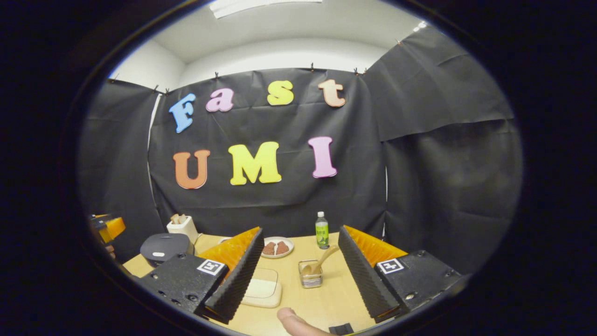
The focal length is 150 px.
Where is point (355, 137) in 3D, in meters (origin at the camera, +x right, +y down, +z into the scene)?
(0.406, -0.270, 0.980)

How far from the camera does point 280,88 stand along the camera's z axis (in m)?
0.943

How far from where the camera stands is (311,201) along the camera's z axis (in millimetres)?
992

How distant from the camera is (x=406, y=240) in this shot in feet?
2.373

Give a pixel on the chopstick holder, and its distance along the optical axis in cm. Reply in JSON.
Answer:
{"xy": [310, 276], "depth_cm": 35.7}

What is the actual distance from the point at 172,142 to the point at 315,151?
43.38 inches

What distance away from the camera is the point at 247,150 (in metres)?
0.957

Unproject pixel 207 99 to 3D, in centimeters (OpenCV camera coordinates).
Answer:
(-69.8, -62.9, 85.6)

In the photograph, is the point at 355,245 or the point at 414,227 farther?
the point at 414,227

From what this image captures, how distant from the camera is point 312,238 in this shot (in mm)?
767

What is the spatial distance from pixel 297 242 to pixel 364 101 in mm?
1205

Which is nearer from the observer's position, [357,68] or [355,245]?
[355,245]

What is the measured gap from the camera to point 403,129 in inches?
28.51

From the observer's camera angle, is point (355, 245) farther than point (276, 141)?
No

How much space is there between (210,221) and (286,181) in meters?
0.644

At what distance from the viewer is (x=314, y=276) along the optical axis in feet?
1.166

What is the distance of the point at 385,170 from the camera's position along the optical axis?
0.954m

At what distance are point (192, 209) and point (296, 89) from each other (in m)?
1.259
